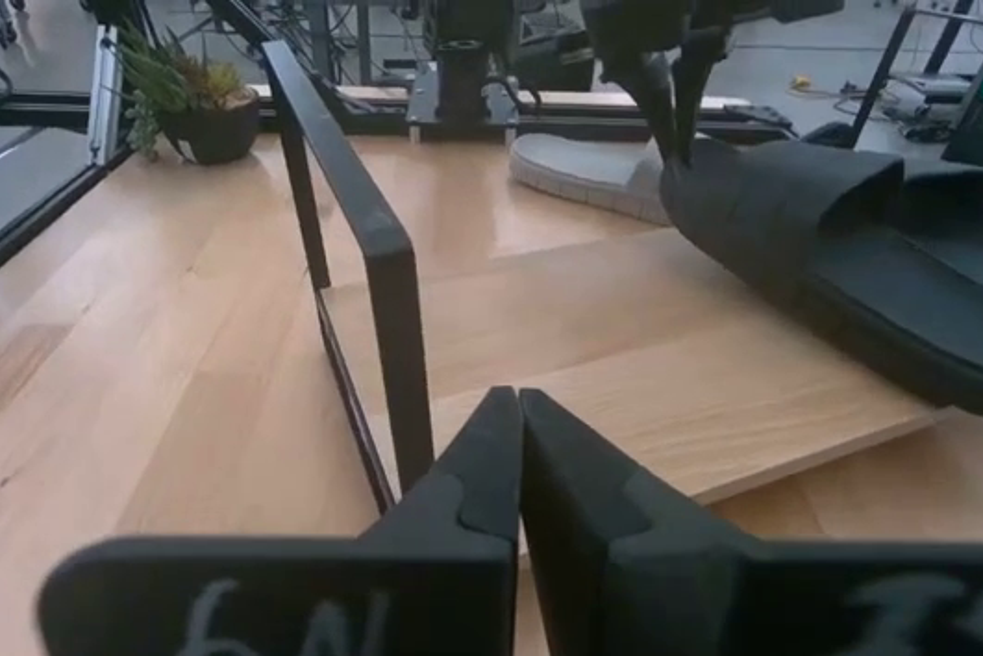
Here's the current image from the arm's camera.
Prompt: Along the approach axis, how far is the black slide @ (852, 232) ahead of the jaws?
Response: 228 mm

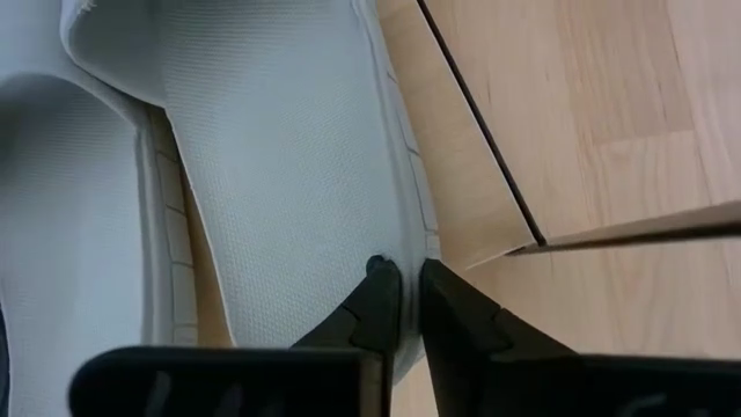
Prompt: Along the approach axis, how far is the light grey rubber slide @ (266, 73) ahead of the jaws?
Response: 67 mm

